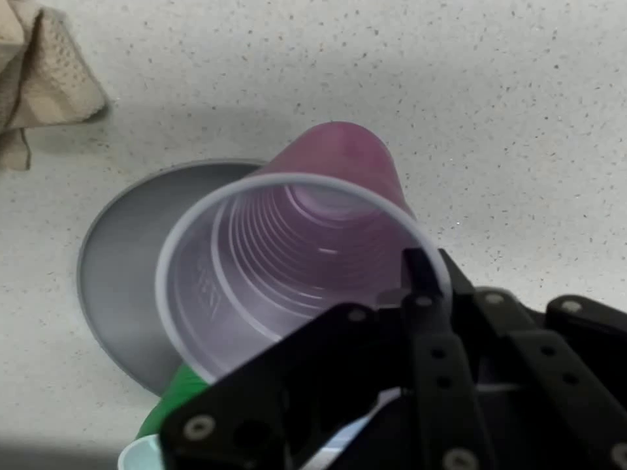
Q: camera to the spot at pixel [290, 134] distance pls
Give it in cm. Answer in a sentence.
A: The spot at pixel [290, 134] sits about 31.8cm away.
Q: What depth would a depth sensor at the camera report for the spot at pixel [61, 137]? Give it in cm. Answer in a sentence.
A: Its depth is about 33.2cm.
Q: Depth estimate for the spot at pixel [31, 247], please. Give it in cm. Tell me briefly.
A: Around 38.4cm.
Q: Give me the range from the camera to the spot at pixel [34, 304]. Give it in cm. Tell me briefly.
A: Depth: 41.5cm.
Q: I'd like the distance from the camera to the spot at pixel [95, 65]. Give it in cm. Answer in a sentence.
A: The depth is 30.4cm.
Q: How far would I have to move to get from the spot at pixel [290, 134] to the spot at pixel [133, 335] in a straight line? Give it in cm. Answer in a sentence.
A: They're about 22.8cm apart.
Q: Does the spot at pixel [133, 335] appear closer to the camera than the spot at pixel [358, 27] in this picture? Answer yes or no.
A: No
